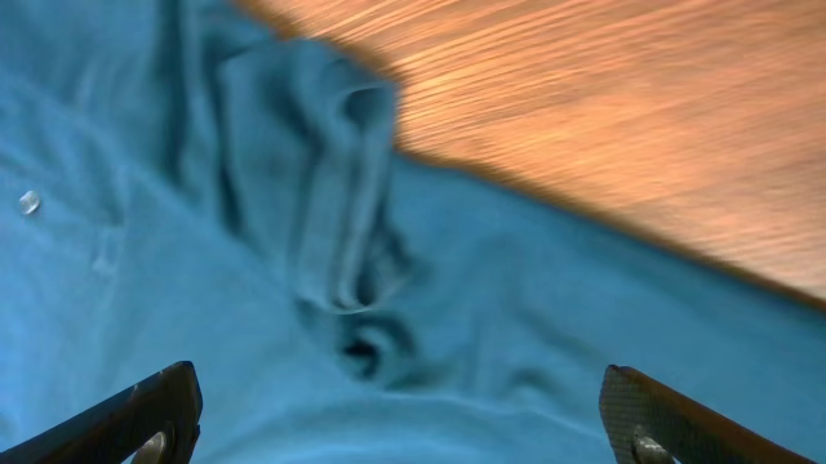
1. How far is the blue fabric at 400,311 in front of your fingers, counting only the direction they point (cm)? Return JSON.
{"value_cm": 11.0}
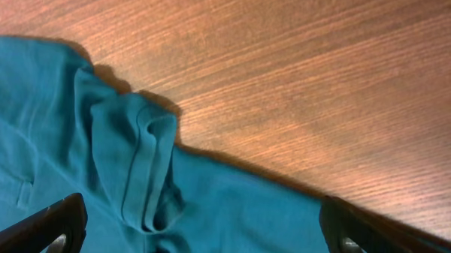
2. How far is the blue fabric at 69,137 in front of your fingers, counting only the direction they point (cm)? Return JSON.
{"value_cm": 14.6}
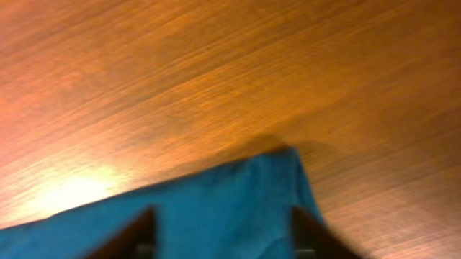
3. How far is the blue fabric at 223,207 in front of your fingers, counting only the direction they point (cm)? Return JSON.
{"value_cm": 10.5}
